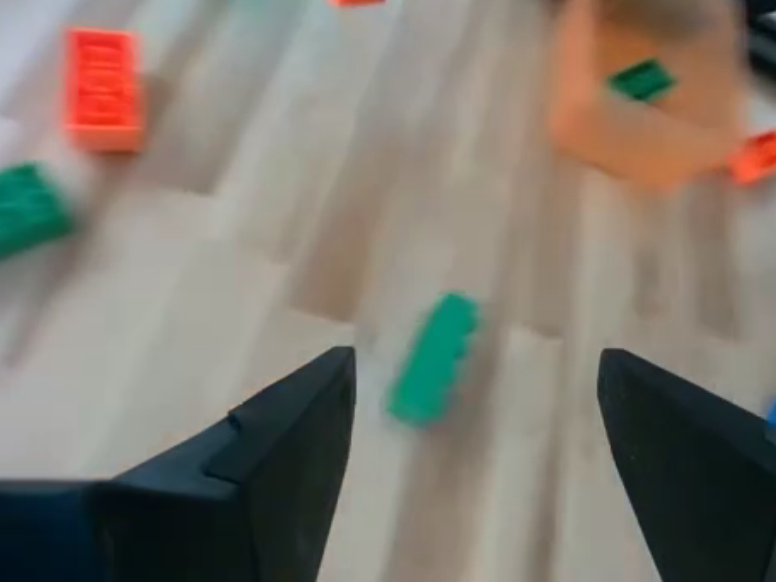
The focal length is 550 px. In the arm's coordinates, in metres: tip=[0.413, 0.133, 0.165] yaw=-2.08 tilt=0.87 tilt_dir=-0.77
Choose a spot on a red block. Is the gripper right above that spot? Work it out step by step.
Red block: at (104, 110)
Going straight down, the gripper lands at: (347, 488)
Offset right in the image: about -0.143 m
Offset up in the image: about 0.174 m
Image right, in the arm's axes = (cos(yaw), sin(yaw)) = (cos(-2.08), sin(-2.08)) = (-0.487, -0.873)
Image up, in the arm's axes = (-sin(yaw), cos(yaw)) = (0.873, -0.487)
Move = offset right * image right + offset up * image up = -0.143 * (-0.487, -0.873) + 0.174 * (0.873, -0.487) = (0.222, 0.040) m
Goal = tip + move = (0.413, 0.133) + (0.222, 0.040) = (0.635, 0.173) m
Distance to move = sqrt(0.222^2 + 0.040^2) = 0.226 m
Lined up (within 0.02 m)? 0.226 >= 0.02, so no
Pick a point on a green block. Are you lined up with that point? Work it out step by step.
Green block: at (643, 81)
Going straight down, the gripper lands at: (347, 488)
Offset right in the image: about 0.208 m
Offset up in the image: about 0.309 m
Image right, in the arm's axes = (cos(yaw), sin(yaw)) = (cos(-2.08), sin(-2.08)) = (-0.487, -0.873)
Image up, in the arm's axes = (-sin(yaw), cos(yaw)) = (0.873, -0.487)
Move = offset right * image right + offset up * image up = 0.208 * (-0.487, -0.873) + 0.309 * (0.873, -0.487) = (0.168, -0.332) m
Goal = tip + move = (0.413, 0.133) + (0.168, -0.332) = (0.581, -0.199) m
Distance to move = sqrt(0.168^2 + (-0.332)^2) = 0.372 m
Lined up (within 0.02 m)? 0.372 >= 0.02, so no
